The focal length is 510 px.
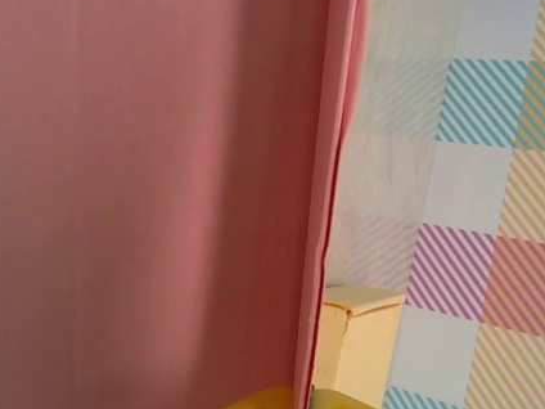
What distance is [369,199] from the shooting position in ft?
1.250

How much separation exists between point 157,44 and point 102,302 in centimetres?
5.7

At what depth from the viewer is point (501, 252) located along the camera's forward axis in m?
0.484

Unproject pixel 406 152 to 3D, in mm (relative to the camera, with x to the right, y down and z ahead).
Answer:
(119, -46, 444)

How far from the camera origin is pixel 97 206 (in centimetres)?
10.9

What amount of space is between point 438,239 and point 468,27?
22.3cm

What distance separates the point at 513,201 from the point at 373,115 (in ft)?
0.700

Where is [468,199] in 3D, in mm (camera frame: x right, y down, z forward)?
(199, -4, 505)

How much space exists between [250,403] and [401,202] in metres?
0.391

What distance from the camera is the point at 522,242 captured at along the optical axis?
47.6cm

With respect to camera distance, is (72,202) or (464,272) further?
(464,272)

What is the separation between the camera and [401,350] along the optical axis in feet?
1.702

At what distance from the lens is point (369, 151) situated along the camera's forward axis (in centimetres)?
36.5

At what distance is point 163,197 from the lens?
0.355ft

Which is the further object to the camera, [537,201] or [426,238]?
[426,238]

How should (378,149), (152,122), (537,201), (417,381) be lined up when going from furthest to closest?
(417,381)
(537,201)
(378,149)
(152,122)

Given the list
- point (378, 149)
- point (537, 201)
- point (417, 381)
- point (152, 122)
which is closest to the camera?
point (152, 122)

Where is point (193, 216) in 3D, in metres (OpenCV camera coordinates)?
(-0.017, 0.003, 0.108)

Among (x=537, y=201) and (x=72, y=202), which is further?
(x=537, y=201)

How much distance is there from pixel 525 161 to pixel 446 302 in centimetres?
15.9

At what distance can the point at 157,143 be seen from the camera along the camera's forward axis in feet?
0.351

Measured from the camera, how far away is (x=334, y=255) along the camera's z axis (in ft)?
1.111
